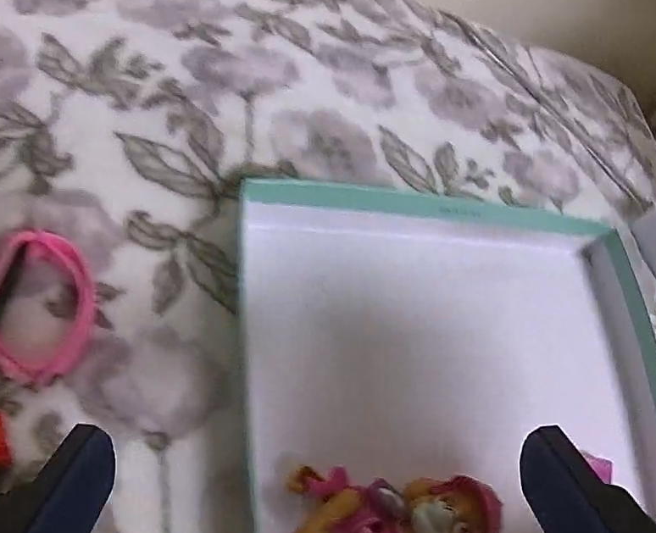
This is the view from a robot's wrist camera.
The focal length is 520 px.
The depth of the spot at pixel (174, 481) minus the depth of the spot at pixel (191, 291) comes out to -4.1 cm.
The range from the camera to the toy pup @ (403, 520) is 16.9 cm.
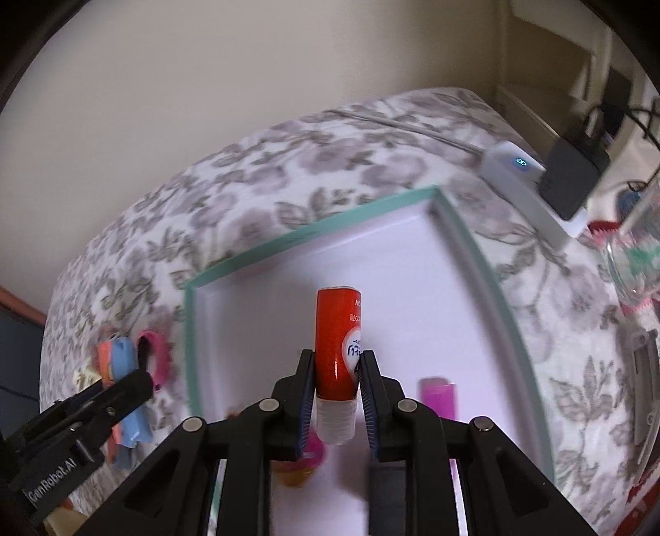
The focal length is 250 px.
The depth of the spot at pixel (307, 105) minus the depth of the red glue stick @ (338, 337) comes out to 20.6 cm.
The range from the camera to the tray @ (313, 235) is 19.4 cm.
